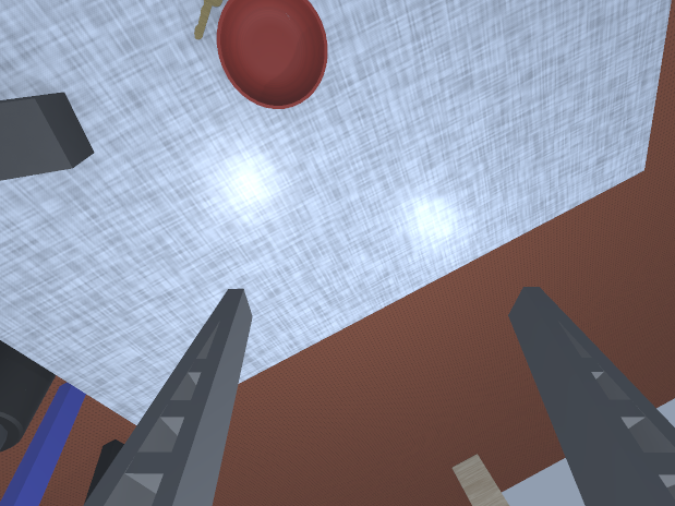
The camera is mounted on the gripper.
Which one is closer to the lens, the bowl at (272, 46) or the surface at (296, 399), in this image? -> the bowl at (272, 46)
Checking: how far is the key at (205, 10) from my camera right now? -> about 28.0 cm
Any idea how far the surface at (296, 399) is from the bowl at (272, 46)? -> about 187.2 cm
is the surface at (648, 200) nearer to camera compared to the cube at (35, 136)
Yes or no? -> no
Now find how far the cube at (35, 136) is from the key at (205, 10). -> about 16.8 cm
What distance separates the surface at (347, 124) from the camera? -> about 36.1 cm
